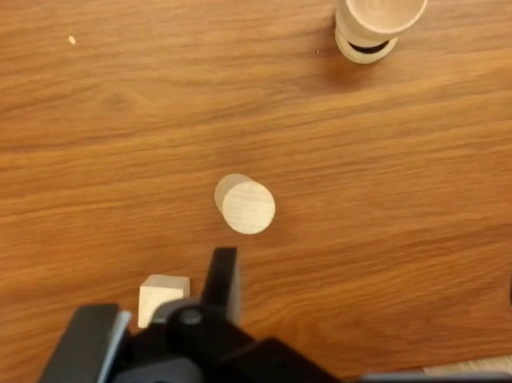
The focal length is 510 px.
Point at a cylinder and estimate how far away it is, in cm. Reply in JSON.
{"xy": [248, 208], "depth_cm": 29.0}
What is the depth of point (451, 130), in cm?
35.1
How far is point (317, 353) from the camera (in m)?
0.364
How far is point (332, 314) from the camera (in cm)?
36.2
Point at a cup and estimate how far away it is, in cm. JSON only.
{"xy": [383, 0], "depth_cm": 27.6}
